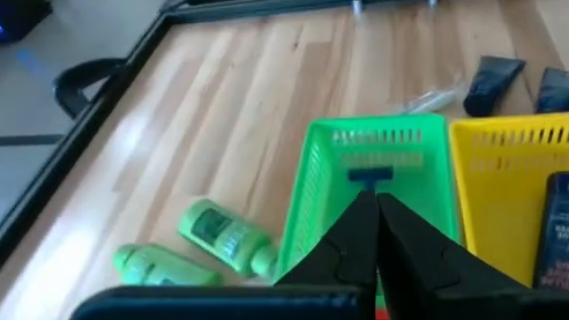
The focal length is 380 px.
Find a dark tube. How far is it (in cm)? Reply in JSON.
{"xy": [498, 71], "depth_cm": 39.4}
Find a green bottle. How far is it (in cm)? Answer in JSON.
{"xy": [211, 227], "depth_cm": 30.8}
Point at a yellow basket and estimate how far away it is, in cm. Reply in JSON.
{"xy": [511, 149], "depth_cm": 30.1}
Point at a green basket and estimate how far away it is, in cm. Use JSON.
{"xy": [377, 141], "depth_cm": 32.5}
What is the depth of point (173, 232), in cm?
34.1
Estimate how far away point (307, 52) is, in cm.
49.7
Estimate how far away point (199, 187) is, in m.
0.373
